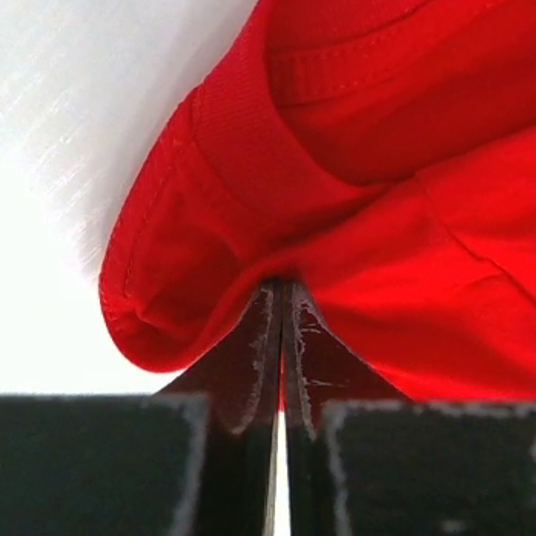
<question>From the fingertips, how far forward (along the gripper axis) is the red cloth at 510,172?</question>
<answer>1.1 cm</answer>
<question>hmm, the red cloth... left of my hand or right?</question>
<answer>Right</answer>
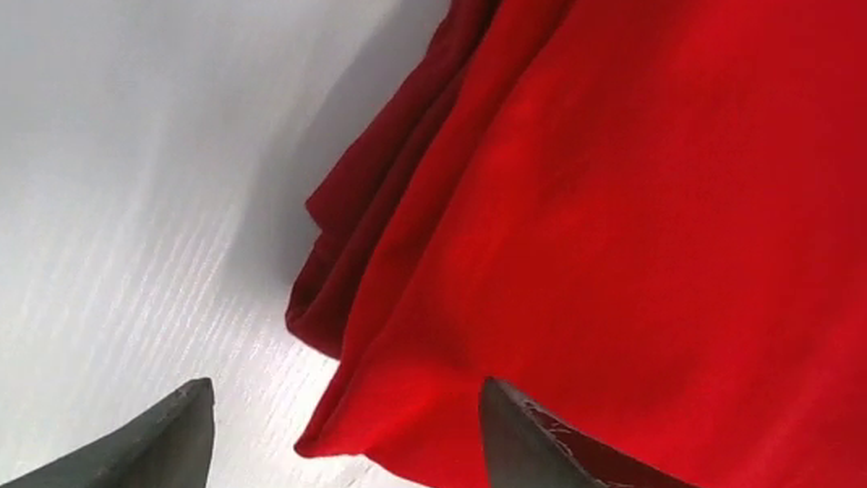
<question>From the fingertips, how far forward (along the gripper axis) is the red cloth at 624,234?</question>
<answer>5.2 cm</answer>
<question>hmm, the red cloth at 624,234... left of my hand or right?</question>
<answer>Right</answer>
